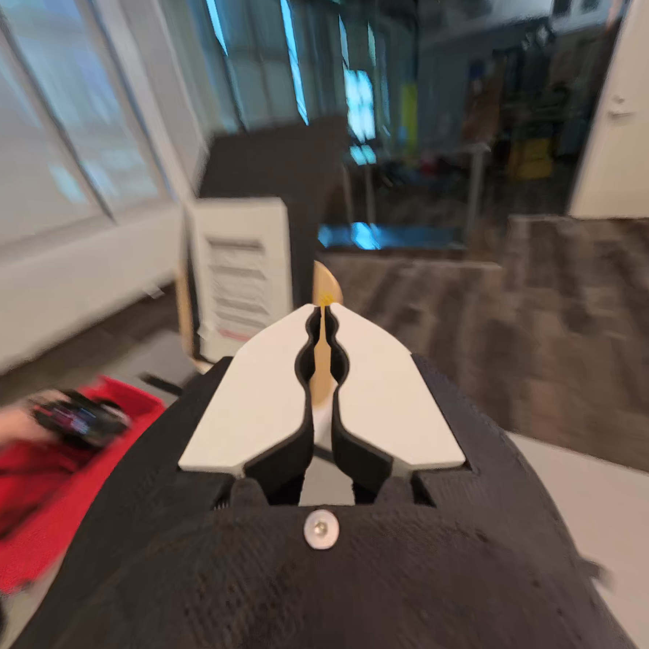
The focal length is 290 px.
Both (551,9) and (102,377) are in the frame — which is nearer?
(102,377)

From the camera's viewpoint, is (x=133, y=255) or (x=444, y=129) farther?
(x=444, y=129)

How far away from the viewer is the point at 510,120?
13.571ft

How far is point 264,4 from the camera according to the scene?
153.87 inches

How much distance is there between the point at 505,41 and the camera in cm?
390.0

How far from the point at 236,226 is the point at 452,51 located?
224.79 inches

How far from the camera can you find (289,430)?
2.83 inches

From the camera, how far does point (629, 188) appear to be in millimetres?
2739

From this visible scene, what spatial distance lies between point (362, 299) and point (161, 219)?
2348mm

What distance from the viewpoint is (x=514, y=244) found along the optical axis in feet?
8.942

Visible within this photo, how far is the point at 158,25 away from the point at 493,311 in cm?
351.0

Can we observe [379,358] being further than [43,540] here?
No

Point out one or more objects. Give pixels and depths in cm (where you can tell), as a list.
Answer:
- red bin [25, 524]
- white sheet [241, 269]: 46.3 cm

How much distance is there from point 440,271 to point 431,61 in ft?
13.490

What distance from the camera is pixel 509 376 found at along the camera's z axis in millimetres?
1504

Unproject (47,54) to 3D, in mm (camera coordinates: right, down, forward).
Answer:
(-2100, -2044, 2248)

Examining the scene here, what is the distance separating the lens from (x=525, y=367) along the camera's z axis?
1.541 m

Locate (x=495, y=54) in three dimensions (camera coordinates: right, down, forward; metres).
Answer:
(2.342, -3.686, 4.019)
